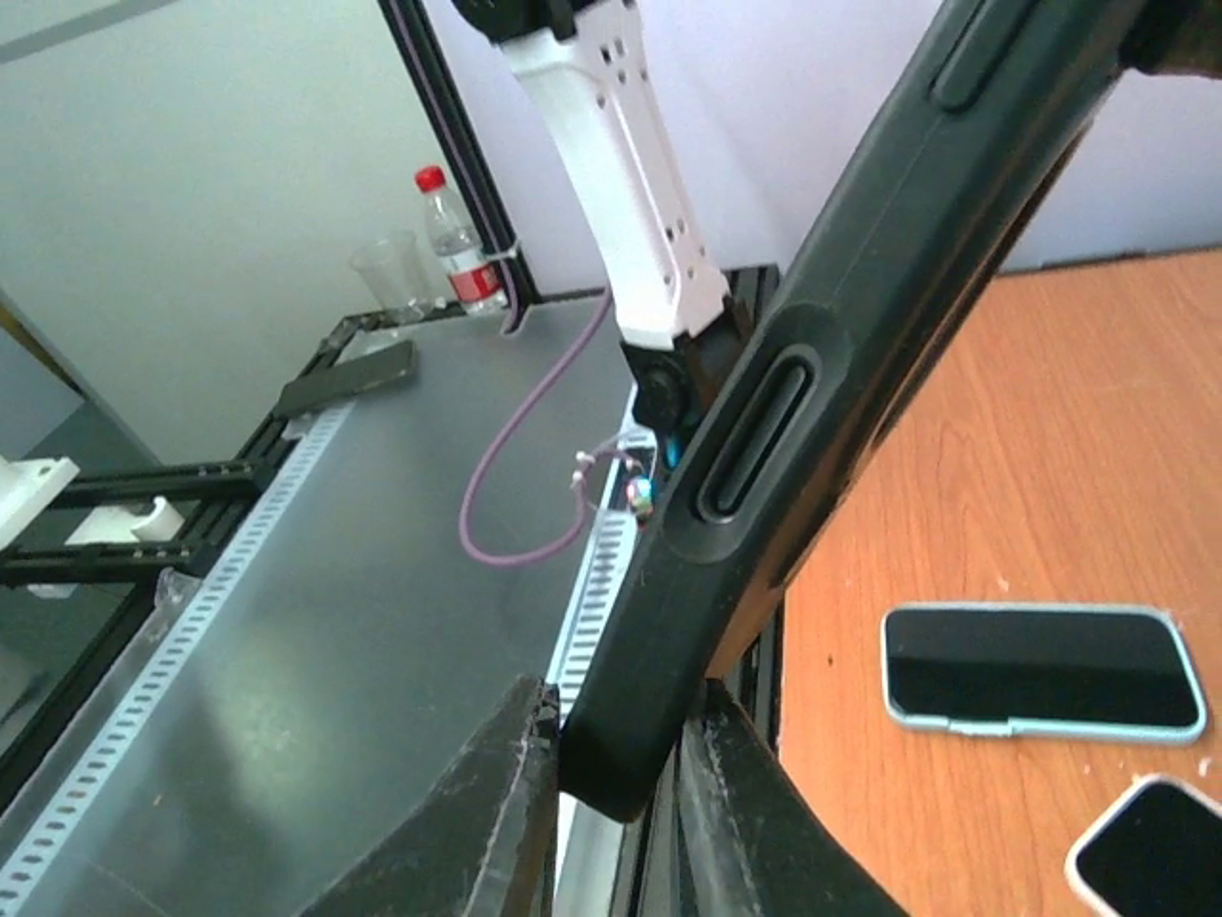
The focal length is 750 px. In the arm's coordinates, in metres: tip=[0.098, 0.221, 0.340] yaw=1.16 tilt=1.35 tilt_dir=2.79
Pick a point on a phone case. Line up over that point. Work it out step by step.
Phone case: pixel (940, 725)
Spot straight below the gripper: (621, 709)
Offset right in the image ≈ 0.098 m
Offset up in the image ≈ 0.161 m (as if seen from straight overhead; perspective puts the point's pixel below the landing spot)
Image right, in the arm's axes = (cos(yaw), sin(yaw)) = (cos(1.16), sin(1.16)) = (0.399, 0.917)
Image up, in the arm's axes = (-sin(yaw), cos(yaw)) = (-0.917, 0.399)
Move = offset right × image right + offset up × image up = 0.098 × (0.399, 0.917) + 0.161 × (-0.917, 0.399) = (-0.109, 0.154) m
Target = tip + move = (0.098, 0.221) + (-0.109, 0.154) = (-0.011, 0.375) m
Length of the move = √((-0.109)² + 0.154²) = 0.189 m
Lined up before the move (within 0.02 m)? 0.189 ≥ 0.02, so no
